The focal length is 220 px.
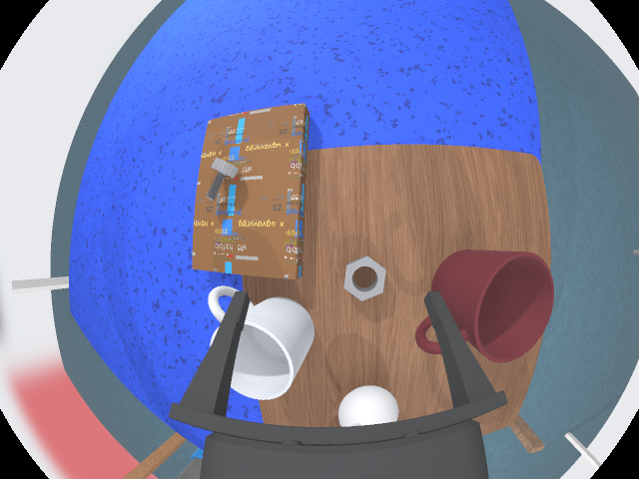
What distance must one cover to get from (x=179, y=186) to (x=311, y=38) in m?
0.30

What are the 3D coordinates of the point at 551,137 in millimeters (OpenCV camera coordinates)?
(1516, -668, 786)

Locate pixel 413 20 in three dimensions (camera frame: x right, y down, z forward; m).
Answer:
(0.158, -0.367, 0.223)

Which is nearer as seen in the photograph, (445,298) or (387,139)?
(445,298)

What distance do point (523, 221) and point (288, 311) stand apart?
0.977ft

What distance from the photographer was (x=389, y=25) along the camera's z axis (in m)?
0.23

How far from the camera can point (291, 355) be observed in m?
0.15

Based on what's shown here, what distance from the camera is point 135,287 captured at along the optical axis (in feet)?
0.96

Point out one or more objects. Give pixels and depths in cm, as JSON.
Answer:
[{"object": "bolt", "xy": [223, 171], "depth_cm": 20.7}, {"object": "nut", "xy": [364, 292], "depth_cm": 21.0}, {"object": "mug", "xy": [261, 350], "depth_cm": 23.6}, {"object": "book", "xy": [257, 195], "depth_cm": 22.6}, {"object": "ball", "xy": [367, 407], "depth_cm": 17.3}]

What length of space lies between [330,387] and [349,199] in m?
0.22

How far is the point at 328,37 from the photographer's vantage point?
0.25 m

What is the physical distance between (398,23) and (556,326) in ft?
5.63

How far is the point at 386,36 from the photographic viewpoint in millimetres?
231

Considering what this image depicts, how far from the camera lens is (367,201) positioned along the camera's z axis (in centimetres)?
23.1

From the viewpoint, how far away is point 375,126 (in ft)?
0.77

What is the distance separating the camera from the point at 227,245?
0.23 m

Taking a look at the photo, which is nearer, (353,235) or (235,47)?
(353,235)

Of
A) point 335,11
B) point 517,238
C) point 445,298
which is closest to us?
point 445,298
